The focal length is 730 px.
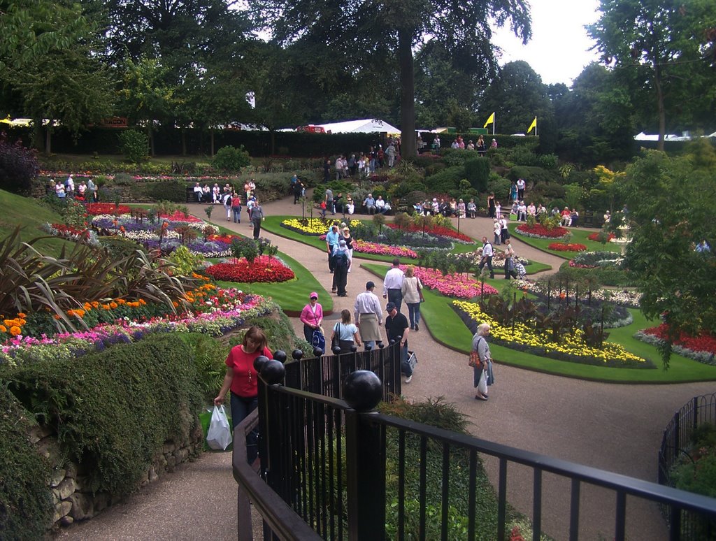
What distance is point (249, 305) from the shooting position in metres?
12.8

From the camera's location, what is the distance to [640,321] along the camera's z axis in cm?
2038

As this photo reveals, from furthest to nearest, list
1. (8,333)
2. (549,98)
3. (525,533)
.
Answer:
(549,98) → (8,333) → (525,533)

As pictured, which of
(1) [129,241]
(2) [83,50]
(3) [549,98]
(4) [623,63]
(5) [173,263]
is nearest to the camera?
(5) [173,263]

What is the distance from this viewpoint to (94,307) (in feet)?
33.8

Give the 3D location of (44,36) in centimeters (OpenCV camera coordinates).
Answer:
(-400, -298, 936)

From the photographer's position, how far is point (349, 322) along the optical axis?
11.5 m

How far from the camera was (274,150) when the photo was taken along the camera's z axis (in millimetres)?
49406

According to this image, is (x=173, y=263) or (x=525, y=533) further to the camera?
(x=173, y=263)

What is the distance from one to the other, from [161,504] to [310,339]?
18.7ft

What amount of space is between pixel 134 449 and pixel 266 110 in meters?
41.4

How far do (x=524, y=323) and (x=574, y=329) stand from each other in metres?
1.18

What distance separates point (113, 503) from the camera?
21.7 ft

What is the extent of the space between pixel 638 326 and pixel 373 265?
26.6 ft

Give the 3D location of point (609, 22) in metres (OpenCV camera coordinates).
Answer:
(15.41, -15.20, 44.97)

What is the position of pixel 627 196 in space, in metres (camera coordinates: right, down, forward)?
(4.41, -1.22, 11.99)

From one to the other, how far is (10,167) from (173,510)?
20.7 m

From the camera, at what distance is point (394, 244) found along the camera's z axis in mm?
27562

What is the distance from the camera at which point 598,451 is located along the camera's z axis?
9922mm

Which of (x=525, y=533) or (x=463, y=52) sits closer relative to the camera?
(x=525, y=533)

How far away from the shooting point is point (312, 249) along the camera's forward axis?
2539 centimetres

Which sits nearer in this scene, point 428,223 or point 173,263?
point 173,263

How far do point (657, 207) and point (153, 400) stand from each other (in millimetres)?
8014
